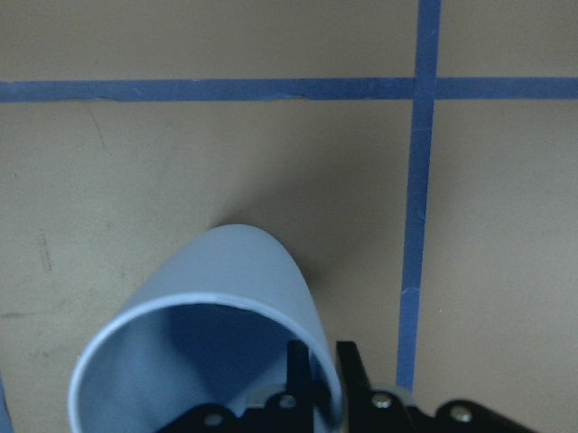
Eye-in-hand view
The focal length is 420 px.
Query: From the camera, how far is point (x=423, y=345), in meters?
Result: Close to 0.231 meters.
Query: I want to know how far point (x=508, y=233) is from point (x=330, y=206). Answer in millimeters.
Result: Somewhere around 91 millimeters.
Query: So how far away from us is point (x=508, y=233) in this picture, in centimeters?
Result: Around 21.3 centimeters.
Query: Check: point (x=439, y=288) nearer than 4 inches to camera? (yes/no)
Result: no
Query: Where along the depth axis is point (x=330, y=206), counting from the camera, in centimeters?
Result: 21.1 centimeters from the camera.
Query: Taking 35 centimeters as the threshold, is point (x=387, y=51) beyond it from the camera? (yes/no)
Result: no
